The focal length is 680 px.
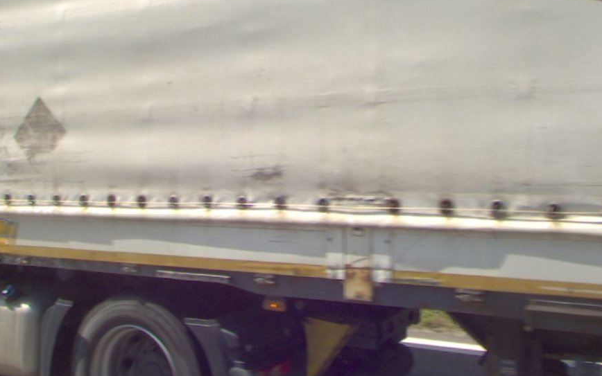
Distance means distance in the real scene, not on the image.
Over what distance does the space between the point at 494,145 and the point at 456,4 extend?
1.86 ft

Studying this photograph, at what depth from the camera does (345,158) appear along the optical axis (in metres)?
2.96

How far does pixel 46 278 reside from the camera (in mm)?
4273

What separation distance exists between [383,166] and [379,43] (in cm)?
50

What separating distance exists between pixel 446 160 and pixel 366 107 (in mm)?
397

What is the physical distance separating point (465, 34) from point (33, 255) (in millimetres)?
2550

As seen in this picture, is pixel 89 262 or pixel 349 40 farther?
pixel 89 262

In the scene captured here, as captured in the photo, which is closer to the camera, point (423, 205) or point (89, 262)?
point (423, 205)

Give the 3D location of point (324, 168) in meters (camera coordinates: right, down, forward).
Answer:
(0.10, -0.08, 3.02)

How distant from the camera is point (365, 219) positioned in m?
2.91

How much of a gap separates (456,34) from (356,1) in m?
0.44

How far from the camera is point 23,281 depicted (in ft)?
13.2

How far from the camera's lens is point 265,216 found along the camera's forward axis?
3.09 meters

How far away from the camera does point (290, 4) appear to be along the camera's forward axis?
304cm

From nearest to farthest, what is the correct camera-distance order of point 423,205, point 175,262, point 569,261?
point 569,261, point 423,205, point 175,262

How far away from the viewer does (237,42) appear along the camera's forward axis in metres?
3.16

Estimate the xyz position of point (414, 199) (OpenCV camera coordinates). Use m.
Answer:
(0.46, 0.05, 2.82)

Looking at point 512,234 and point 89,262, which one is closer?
point 512,234

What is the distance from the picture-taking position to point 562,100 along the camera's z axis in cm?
258

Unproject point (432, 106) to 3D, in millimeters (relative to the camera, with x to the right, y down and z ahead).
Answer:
(525, -317, 2800)

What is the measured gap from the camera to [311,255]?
3.03 meters

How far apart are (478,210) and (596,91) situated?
59 cm

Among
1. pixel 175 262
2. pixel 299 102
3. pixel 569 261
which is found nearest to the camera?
pixel 569 261
